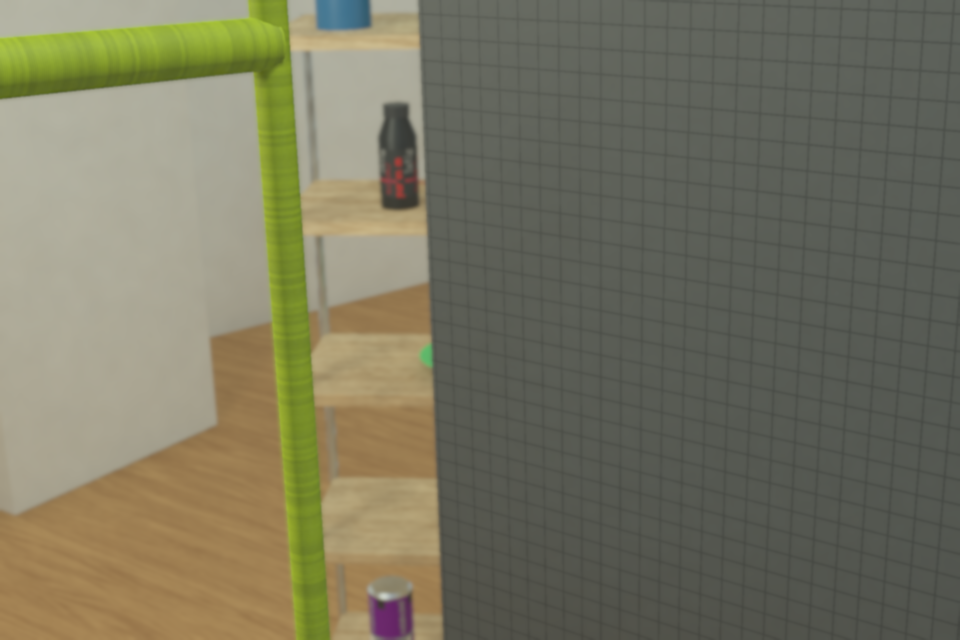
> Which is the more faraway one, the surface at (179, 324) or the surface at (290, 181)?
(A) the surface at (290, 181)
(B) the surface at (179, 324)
B
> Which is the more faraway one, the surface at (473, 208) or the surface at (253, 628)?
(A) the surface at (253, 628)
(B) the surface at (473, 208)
A
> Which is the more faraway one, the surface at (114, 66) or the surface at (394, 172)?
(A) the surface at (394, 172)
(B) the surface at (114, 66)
A
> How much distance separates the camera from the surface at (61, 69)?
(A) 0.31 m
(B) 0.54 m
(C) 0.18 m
A
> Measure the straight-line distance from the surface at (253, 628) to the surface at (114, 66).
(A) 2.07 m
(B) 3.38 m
A
